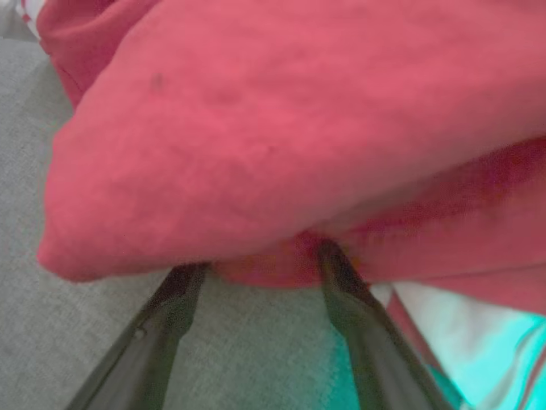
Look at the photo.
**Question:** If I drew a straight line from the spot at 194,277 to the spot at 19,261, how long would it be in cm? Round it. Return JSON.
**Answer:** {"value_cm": 8}

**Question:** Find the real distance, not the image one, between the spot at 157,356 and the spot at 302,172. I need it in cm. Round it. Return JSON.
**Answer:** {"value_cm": 6}

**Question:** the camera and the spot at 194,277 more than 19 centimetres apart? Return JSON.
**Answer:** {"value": false}

